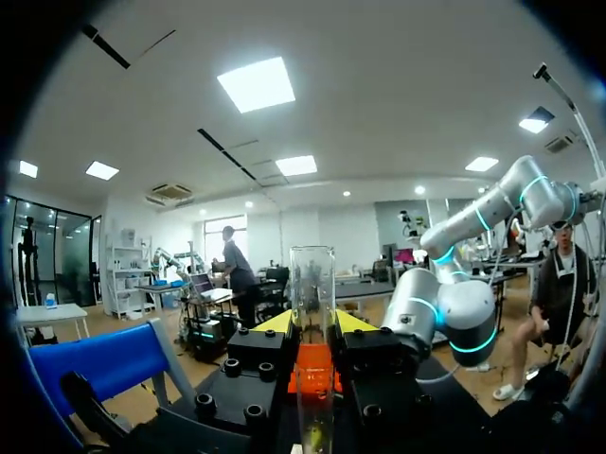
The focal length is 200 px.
Judging by depth only, is the point at (466, 309) nearer to the viewer than the point at (472, 253)? Return a boolean.
=> True
Judging by depth only, is the point at (259, 253) nearer to the viewer than the point at (460, 159)? Return a boolean.
=> False
Judging by depth only, is the point at (385, 98) nearer to the viewer than the point at (394, 130)? Return a boolean.
=> True
Find the depth of the point at (358, 118). Use cm. Roughly is fine. Write numbers in words.
=> Two hundred six centimetres.
how far between the point at (358, 118) and the point at (385, 98)
Use cm. Roughly is fine. Write numbers in words.
=> Forty-six centimetres.
Roughly how far is the point at (472, 253) from the point at (259, 253) in the actual scene in cm? Roughly is fine. Write numbers in words.
=> Five hundred twenty-one centimetres.
Kindly provide the distance between the point at (394, 130) and the point at (460, 159). Use cm. Roughly is fine. Write numbers in words.
=> One hundred seventy-nine centimetres.
